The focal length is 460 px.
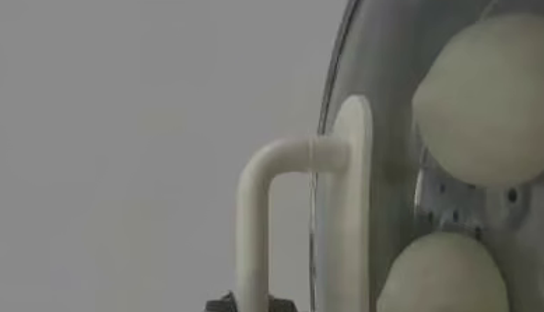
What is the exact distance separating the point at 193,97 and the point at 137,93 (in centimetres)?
6.7

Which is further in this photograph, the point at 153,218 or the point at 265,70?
the point at 265,70

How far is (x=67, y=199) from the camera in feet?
1.649

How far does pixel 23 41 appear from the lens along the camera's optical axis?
535mm

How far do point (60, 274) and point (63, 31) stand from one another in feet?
0.945

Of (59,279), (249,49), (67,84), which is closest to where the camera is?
(59,279)

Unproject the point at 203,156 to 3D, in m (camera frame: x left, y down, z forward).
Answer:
(0.082, 0.000, 0.546)

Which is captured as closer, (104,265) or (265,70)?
(104,265)

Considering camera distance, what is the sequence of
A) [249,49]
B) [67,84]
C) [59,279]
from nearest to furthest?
[59,279] < [67,84] < [249,49]

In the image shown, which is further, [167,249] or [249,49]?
[249,49]

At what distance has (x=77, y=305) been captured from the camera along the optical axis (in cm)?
48.1

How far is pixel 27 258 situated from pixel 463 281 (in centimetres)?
44.1

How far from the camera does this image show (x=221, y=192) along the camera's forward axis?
1.774 feet

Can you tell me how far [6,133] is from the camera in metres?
0.505

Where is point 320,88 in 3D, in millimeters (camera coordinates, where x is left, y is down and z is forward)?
(-59, -82, 590)

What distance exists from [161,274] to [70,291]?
0.334 feet

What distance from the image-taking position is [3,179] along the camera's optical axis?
49.2 cm

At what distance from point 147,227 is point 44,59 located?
0.770ft

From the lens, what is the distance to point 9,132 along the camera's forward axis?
50.6 centimetres

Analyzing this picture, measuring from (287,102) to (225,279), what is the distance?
225 millimetres

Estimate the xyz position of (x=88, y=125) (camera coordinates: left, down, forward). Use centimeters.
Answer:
(21.4, -3.6, 52.6)

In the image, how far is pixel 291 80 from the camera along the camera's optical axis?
58.6cm

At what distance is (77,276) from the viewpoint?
487mm
